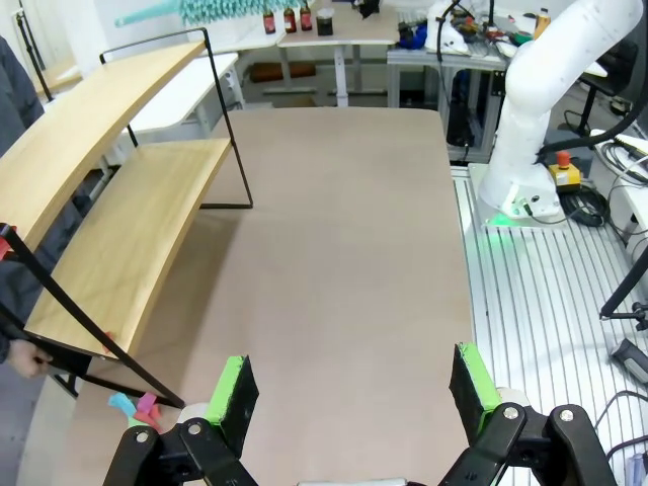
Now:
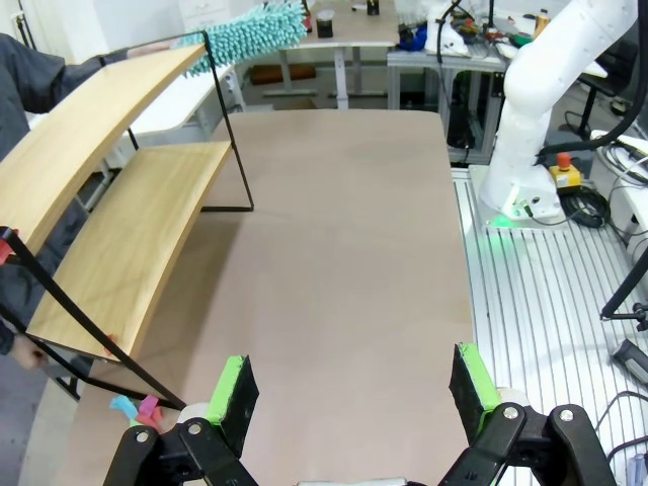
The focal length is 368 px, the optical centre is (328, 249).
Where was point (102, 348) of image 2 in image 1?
[100, 346]
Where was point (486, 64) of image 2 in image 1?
[486, 62]
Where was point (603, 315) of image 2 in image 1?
[603, 314]
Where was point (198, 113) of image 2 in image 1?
[198, 111]
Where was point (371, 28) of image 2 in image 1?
[370, 26]
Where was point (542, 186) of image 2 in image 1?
[541, 185]
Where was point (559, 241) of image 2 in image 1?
[558, 240]
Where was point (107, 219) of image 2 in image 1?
[106, 216]
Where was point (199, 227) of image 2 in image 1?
[198, 224]
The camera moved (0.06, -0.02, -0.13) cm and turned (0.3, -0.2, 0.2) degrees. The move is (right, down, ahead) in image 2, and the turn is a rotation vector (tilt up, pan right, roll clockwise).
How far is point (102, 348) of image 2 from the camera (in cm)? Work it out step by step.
Same point in image 1: (100, 346)
Lens distortion: too large to triangulate
Estimated depth ≈ 34.7 cm
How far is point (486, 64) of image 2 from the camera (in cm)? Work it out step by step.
Same point in image 1: (486, 62)
Lens distortion: too large to triangulate
Estimated depth ≈ 161.0 cm
